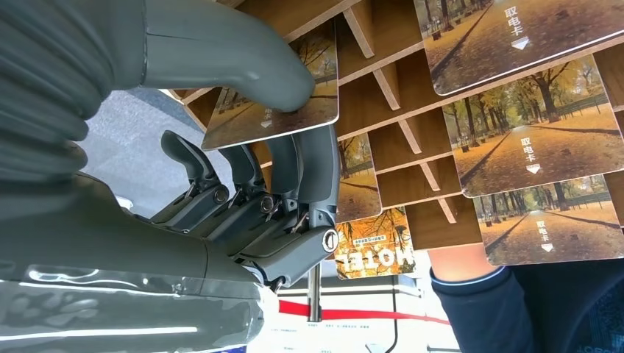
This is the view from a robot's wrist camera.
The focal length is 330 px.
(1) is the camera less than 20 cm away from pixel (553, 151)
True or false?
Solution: True
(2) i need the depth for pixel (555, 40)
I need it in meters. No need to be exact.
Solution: About 0.11 m
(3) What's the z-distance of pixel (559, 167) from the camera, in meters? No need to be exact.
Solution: About 0.13 m
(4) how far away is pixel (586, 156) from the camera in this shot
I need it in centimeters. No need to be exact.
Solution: About 13 cm
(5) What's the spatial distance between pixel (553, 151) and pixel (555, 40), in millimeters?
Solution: About 47 mm
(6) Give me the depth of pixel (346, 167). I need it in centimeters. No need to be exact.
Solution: About 19 cm
